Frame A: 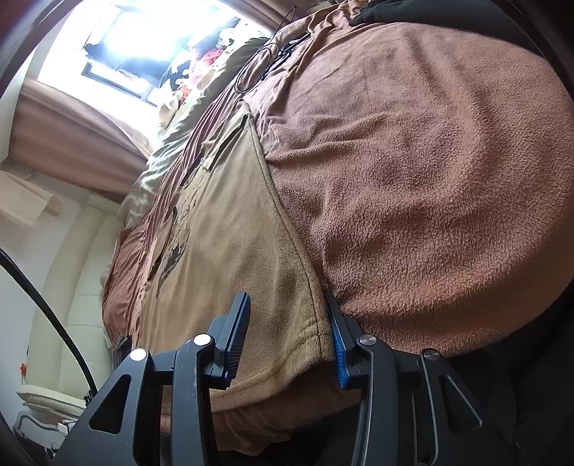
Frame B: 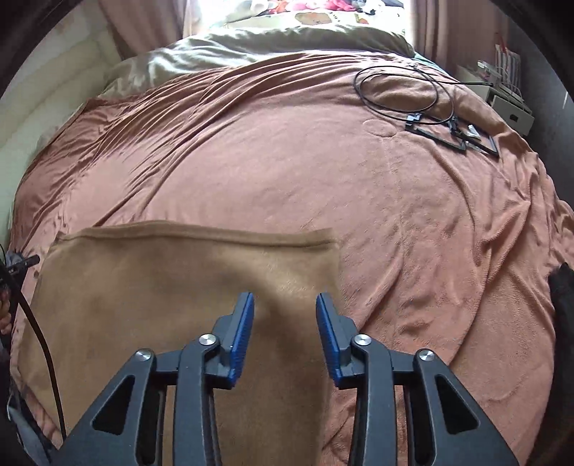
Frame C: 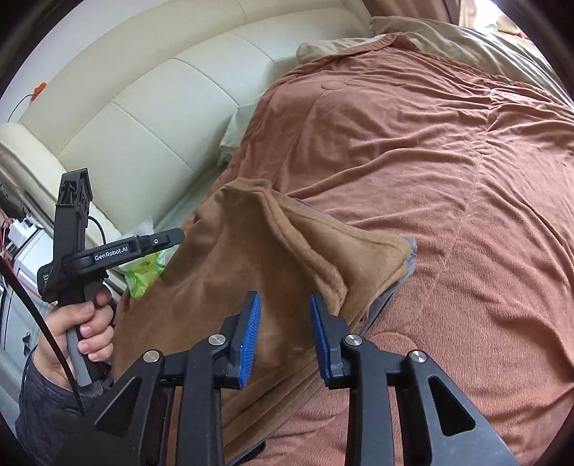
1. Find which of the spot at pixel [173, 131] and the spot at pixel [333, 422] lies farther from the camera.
the spot at pixel [173, 131]
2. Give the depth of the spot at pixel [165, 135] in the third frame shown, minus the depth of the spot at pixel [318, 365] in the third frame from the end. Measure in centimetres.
47.3 centimetres
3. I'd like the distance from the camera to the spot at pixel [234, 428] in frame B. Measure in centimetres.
12.4 centimetres
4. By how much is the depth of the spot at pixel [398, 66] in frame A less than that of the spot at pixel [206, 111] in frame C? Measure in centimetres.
48.3 centimetres
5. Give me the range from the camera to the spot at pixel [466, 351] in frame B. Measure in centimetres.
12.6 centimetres
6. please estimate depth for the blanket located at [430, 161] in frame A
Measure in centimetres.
9.7 centimetres
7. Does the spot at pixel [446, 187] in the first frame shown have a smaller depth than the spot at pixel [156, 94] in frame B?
yep
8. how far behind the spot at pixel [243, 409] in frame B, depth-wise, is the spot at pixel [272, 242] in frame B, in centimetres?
7.2 centimetres
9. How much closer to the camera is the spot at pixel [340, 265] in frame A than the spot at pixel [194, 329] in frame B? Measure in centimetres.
4.8 centimetres
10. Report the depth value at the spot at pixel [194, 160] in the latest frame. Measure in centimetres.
63.7 centimetres
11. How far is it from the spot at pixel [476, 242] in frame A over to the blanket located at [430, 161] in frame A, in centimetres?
5.1 centimetres
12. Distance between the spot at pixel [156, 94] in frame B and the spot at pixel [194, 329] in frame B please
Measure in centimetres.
74.3 centimetres
